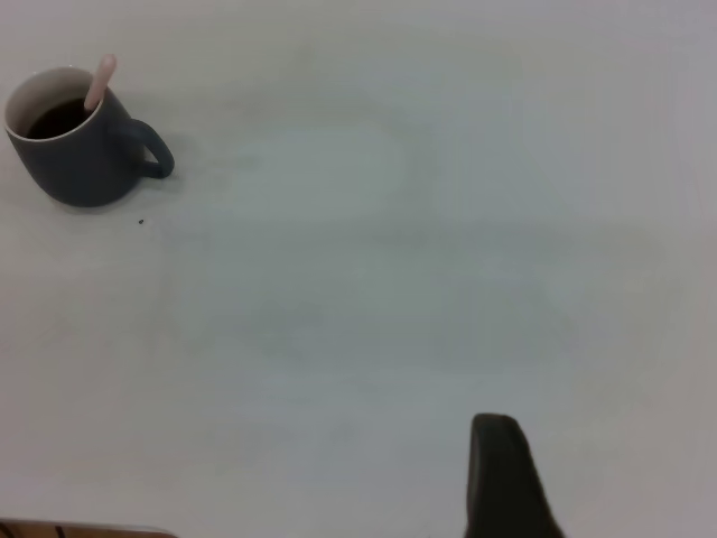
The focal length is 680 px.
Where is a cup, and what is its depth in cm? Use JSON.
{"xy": [91, 165], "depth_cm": 54.7}
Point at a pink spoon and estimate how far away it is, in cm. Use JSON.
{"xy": [95, 90], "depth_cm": 52.6}
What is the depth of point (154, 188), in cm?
60.0
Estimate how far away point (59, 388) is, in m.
0.511
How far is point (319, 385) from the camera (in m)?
0.504
